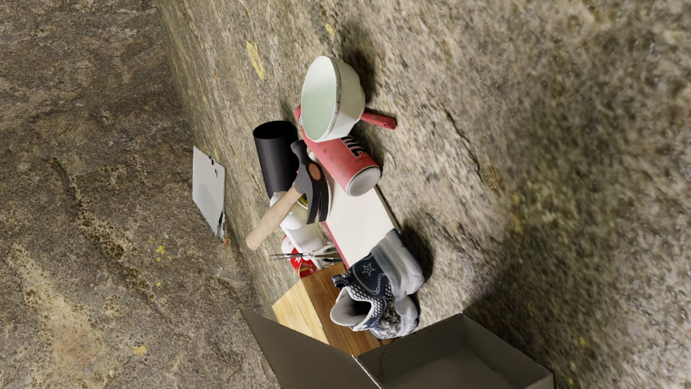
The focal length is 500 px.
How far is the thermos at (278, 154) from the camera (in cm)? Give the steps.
Opposite edges: (270, 121), (287, 191)
True span across the line of sight ≈ 15.9 cm
Span in the image = √((287 − 270)² + (191 − 121)²) = 72 px
Distance = focal length × true span / span in the image = 500 × 15.9 / 72 = 110.4 cm
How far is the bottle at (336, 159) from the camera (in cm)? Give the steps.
Opposite edges: (303, 130), (358, 196)
True span across the line of sight ≈ 13.0 cm
Span in the image = √((358 − 303)² + (196 − 130)²) = 86 px
Distance = focal length × true span / span in the image = 500 × 13.0 / 86 = 75.6 cm
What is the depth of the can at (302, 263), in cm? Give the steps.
Opposite edges: (282, 241), (319, 269)
True span across the line of sight ≈ 11.1 cm
Span in the image = √((319 − 282)² + (269 − 241)²) = 46 px
Distance = focal length × true span / span in the image = 500 × 11.1 / 46 = 120.7 cm
